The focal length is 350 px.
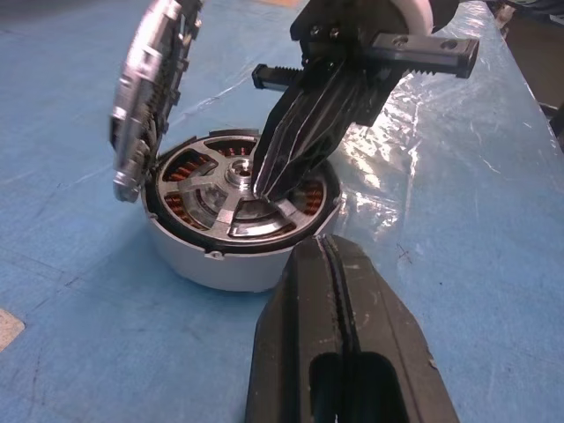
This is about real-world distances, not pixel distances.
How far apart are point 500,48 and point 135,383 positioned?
623 millimetres

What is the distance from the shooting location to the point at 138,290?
15.4cm

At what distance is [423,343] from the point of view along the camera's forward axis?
6.4 centimetres

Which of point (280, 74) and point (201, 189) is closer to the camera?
point (201, 189)

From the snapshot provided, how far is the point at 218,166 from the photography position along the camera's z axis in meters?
0.158

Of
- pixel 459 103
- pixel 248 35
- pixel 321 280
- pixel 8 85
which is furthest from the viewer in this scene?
pixel 248 35

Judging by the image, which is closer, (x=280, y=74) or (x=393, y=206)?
(x=280, y=74)

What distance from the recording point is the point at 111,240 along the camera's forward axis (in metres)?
0.173

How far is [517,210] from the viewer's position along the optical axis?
0.223m

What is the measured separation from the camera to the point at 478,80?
39.6cm

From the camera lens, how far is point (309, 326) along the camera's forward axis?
62mm

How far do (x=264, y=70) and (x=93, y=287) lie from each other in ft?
0.464

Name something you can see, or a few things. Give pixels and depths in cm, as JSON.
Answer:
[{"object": "spoked rotor", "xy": [220, 204], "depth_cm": 14.6}, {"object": "lid", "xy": [141, 106], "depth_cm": 10.8}]

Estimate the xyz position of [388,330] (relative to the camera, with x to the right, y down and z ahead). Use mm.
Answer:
(20, 22, 63)

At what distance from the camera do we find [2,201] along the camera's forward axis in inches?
7.29

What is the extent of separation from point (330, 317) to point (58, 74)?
0.342 metres

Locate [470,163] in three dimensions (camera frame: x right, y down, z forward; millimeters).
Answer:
(144, -38, 260)

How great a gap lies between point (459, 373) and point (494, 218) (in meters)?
0.115
